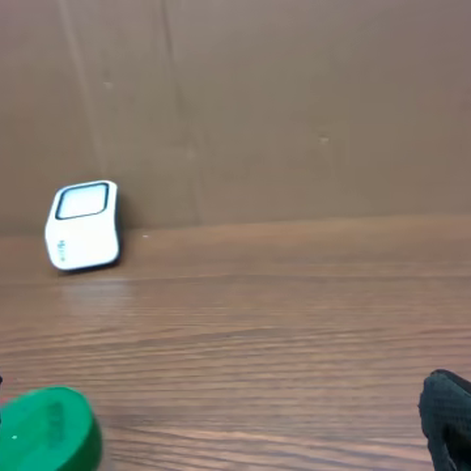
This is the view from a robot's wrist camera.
Prompt: Find the gripper displacement, left-right and up-down in the camera view, that aligns it with the green-lidded jar at pixel [46, 429].
Response: Left: 0.09 meters; down: 0.12 meters

Prompt: Work out how far the green-lidded jar at pixel [46, 429] is from the camera's viewpoint.
Response: Approximately 0.22 meters

